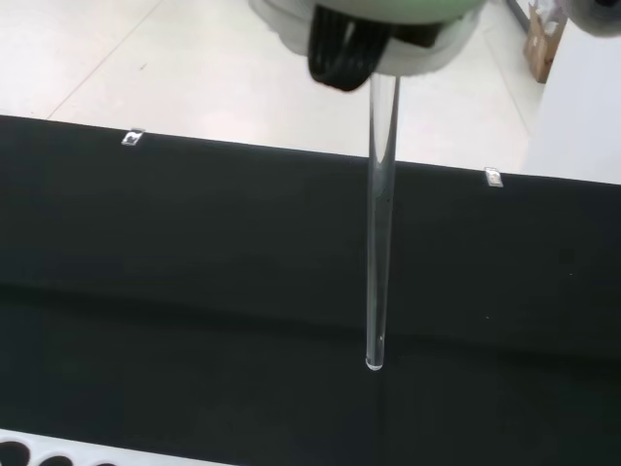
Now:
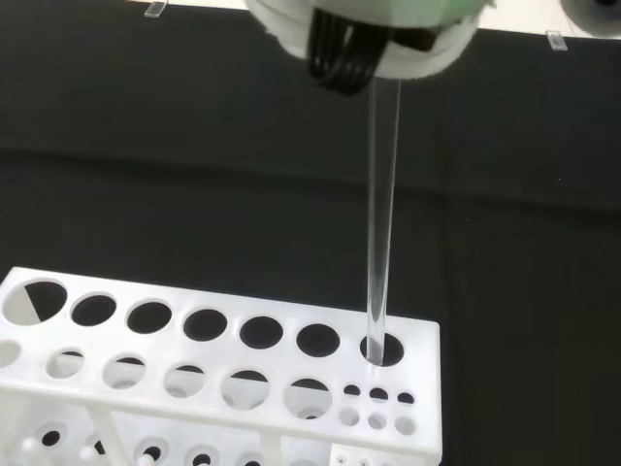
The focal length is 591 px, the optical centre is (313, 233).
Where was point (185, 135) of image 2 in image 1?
[152, 267]
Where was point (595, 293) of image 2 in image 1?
[515, 434]
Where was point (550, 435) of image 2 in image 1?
out of view
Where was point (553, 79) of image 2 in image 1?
[488, 215]
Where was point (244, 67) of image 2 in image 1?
[210, 198]
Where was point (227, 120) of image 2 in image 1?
[192, 252]
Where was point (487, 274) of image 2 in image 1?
[420, 413]
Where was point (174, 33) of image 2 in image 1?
[148, 162]
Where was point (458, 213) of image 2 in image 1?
[397, 350]
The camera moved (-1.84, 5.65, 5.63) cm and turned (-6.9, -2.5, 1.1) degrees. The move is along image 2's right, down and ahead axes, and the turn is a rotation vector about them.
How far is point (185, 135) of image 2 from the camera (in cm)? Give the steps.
In image 1: (152, 267)
Lens distortion: small
Without the rotation = (152, 267) rotated by (6.9, 2.5, -1.1) degrees = (179, 199)
Disparity in y = 199 - 135 = 64 px
Pixels from centre = 199 - 233 = -34 px
Depth = (focal length * move down - pixels from centre * move ahead) / disparity = (591 * 5.65 - (-34) * 5.63) / 64 = (3339.15 - (-191.42)) / 64 = 3530.57 / 64 = 55.2 cm
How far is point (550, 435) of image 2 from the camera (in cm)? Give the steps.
In image 1: out of view, so can't triangulate
Depth by eye ~ 35.4 cm
